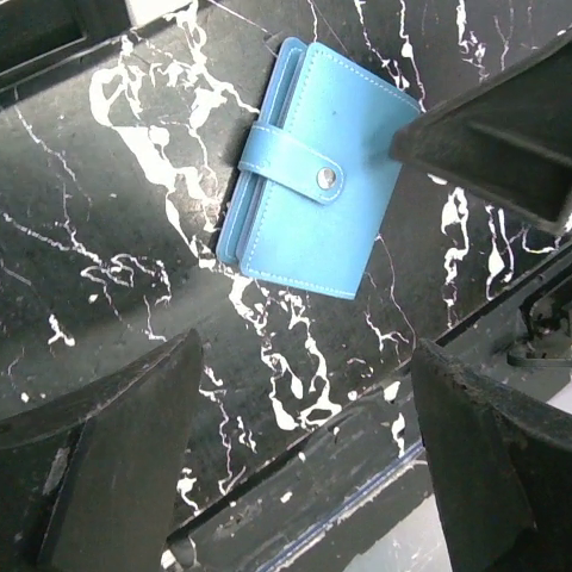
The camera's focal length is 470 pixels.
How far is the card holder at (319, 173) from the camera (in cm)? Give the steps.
True size ≈ 10.3 cm
Opposite edges: (278, 283), (355, 65)
Size in pixels = √((355 − 278)² + (283 − 65)²) = 231 px
Depth = focal length × true size ÷ size in pixels = 470 × 10.3 ÷ 231 = 21.0 cm
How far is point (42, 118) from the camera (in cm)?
17.1
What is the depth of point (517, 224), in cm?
32.2
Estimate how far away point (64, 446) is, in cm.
7.0
